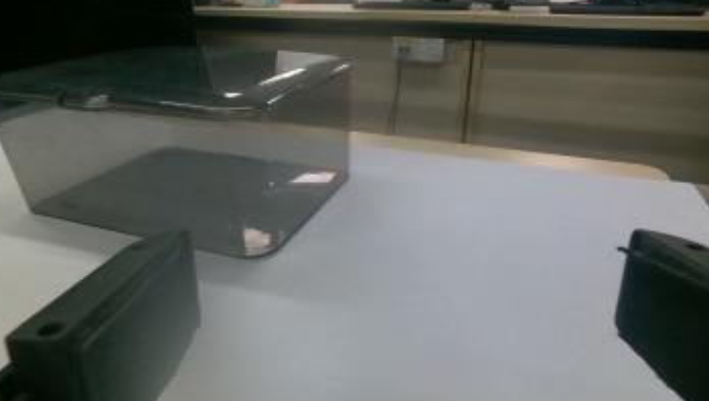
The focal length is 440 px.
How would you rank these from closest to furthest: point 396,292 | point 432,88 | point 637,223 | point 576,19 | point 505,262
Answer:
1. point 396,292
2. point 505,262
3. point 637,223
4. point 576,19
5. point 432,88

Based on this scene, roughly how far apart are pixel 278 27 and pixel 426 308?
61.32 inches

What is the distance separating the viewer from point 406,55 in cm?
147.2

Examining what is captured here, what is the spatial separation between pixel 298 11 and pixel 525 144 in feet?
2.962

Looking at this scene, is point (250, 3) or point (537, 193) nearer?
point (537, 193)

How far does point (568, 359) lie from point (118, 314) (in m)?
0.210

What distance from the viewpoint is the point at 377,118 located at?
1.632m

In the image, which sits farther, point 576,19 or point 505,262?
point 576,19

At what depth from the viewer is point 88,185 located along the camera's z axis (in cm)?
31.5

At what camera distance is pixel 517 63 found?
1.414 m

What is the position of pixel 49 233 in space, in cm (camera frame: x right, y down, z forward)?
(-22.4, 2.5, 32.5)

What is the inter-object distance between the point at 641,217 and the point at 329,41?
4.578 feet

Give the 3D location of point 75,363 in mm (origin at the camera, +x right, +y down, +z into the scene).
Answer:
(-36, 21, 56)

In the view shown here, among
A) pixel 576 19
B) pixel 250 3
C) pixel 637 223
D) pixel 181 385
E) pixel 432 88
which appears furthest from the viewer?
pixel 250 3

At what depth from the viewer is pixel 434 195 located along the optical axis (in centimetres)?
37.2

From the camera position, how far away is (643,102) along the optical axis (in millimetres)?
1333

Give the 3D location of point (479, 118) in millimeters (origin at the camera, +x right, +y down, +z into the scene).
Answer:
(436, -286, 1535)

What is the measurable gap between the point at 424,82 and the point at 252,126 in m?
1.350

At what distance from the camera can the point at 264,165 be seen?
10.48 inches

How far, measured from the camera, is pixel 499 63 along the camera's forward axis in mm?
1433

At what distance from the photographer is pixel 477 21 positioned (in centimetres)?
128.8

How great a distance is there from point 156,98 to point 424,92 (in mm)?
1361

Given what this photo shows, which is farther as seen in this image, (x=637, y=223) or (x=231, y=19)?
(x=231, y=19)
